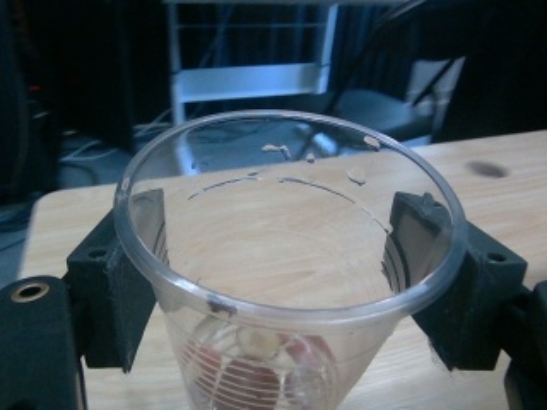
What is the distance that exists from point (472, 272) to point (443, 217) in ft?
0.047

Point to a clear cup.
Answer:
(289, 257)

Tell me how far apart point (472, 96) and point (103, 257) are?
68.12 inches

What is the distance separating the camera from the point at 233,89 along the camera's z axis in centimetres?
193.4

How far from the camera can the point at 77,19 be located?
1403 mm

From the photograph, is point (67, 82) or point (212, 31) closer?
point (67, 82)

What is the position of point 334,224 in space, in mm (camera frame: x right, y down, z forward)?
(21, 7, 135)

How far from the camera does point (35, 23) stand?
1.506m

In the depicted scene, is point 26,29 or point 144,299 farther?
point 26,29

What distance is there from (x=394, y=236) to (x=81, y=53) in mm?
1738

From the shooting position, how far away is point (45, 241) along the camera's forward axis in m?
0.326

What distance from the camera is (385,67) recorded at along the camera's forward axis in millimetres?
1913

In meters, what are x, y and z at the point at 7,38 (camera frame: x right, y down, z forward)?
(-0.752, -0.473, 0.984)

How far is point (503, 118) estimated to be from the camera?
147.4 centimetres

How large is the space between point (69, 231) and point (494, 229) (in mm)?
427

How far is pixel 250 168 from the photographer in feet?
0.425

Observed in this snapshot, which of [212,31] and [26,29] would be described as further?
[212,31]

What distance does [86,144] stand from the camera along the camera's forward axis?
1.845 meters
